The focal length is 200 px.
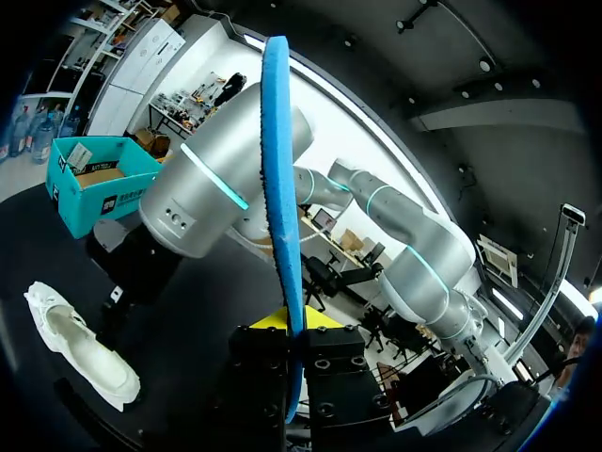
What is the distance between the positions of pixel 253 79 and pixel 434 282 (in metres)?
3.59

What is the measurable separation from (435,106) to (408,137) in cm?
83.6

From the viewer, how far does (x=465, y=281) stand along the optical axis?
3.51m

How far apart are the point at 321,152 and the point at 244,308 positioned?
9.409ft

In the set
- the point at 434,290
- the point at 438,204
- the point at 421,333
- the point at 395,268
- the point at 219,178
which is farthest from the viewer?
the point at 438,204

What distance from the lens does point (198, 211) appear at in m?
0.15

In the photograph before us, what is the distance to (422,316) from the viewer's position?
0.909 feet

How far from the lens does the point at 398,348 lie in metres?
3.11

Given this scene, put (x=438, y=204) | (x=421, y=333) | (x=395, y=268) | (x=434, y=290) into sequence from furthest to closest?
(x=438, y=204), (x=421, y=333), (x=395, y=268), (x=434, y=290)

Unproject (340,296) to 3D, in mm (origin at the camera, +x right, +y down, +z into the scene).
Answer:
(763, 1220, 3538)

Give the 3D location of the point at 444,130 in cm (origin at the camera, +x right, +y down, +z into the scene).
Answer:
(233.4, -161.7, 225.3)

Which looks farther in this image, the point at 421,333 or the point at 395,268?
the point at 421,333

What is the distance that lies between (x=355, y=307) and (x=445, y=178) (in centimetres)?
300.6

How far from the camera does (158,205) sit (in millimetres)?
136

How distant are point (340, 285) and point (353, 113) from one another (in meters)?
2.62

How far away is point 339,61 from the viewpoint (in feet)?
7.11

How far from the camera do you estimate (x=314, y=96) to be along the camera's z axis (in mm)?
2697

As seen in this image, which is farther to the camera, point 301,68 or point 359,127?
point 359,127

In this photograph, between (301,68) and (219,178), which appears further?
(301,68)

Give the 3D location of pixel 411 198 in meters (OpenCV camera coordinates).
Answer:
(2.112, -0.617, 3.284)

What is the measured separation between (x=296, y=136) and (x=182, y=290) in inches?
19.92

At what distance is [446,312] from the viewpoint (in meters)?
0.28

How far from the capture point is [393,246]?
3.55 m
